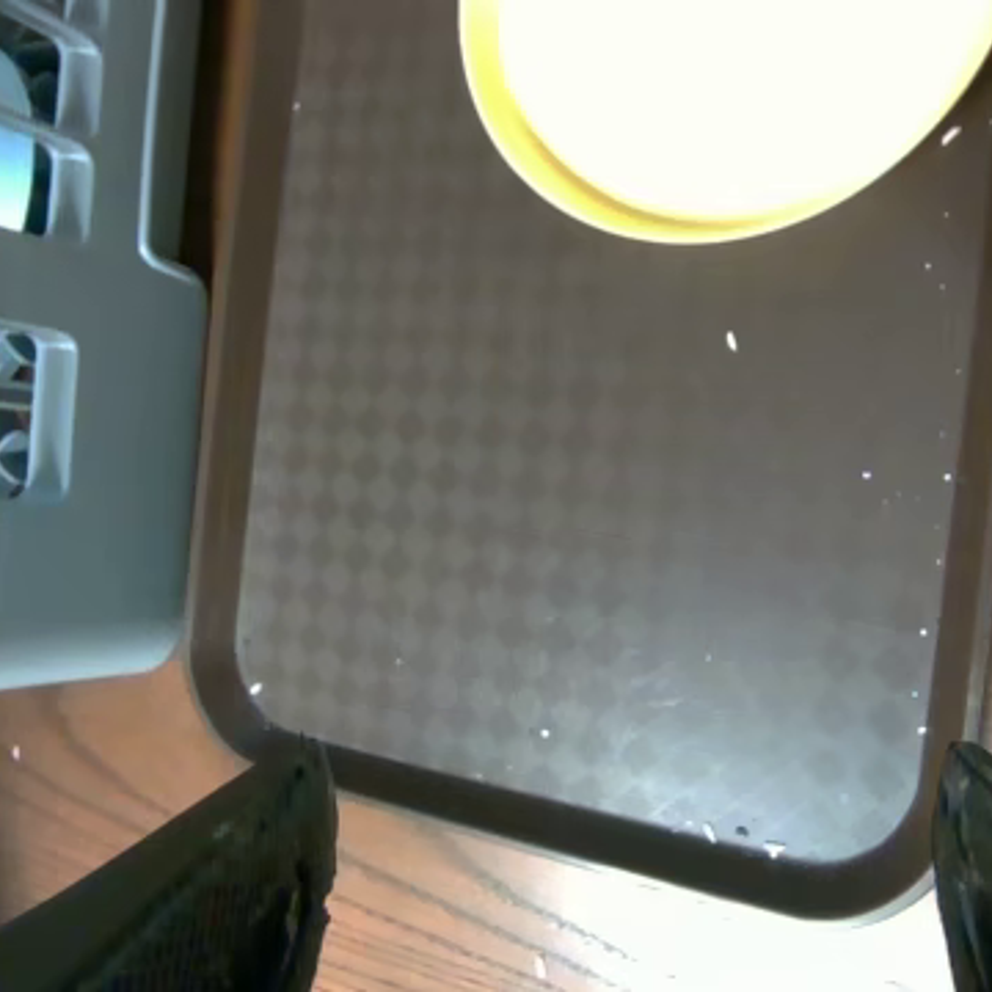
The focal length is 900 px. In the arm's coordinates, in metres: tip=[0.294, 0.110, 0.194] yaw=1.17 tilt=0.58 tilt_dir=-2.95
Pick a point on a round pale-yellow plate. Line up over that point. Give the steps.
Round pale-yellow plate: pixel (626, 70)
Spot straight below the gripper: (848, 630)
Error right in the image ≈ -0.074 m
Error up in the image ≈ 0.192 m
Image right, in the arm's axes = (cos(yaw), sin(yaw)) = (cos(1.17), sin(1.17)) = (0.390, 0.921)
Image up, in the arm's axes = (-sin(yaw), cos(yaw)) = (-0.921, 0.390)
Move = error right * image right + error up * image up = -0.074 * (0.390, 0.921) + 0.192 * (-0.921, 0.390) = (-0.206, 0.007) m
Target = tip + move = (0.294, 0.110) + (-0.206, 0.007) = (0.088, 0.117) m
Length of the move = sqrt((-0.206)^2 + 0.007^2) = 0.206 m
Lined up before moving (within 0.02 m)? 0.206 >= 0.02, so no
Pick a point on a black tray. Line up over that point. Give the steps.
Black tray: pixel (604, 541)
Spot straight below the gripper: (848, 630)
Error right in the image ≈ -0.083 m
Error up in the image ≈ 0.028 m
Image right, in the arm's axes = (cos(yaw), sin(yaw)) = (cos(1.17), sin(1.17)) = (0.390, 0.921)
Image up, in the arm's axes = (-sin(yaw), cos(yaw)) = (-0.921, 0.390)
Move = error right * image right + error up * image up = -0.083 * (0.390, 0.921) + 0.028 * (-0.921, 0.390) = (-0.058, -0.066) m
Target = tip + move = (0.294, 0.110) + (-0.058, -0.066) = (0.236, 0.044) m
Length of the move = sqrt((-0.058)^2 + (-0.066)^2) = 0.088 m
Lined up before moving (within 0.02 m)? 0.088 >= 0.02, so no
